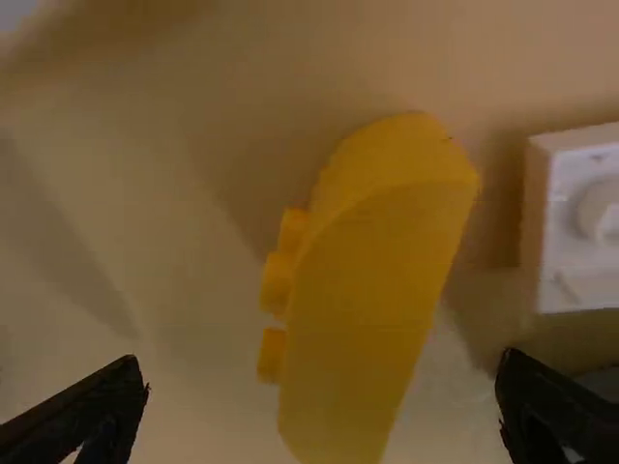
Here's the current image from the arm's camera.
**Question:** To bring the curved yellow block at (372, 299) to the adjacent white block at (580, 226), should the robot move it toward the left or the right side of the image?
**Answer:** right

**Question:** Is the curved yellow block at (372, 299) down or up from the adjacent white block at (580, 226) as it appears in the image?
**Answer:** down

